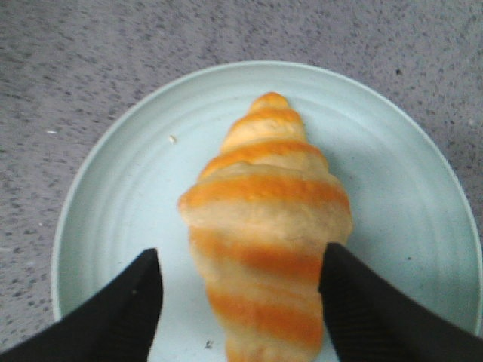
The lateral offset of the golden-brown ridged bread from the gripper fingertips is 0.8 cm right.
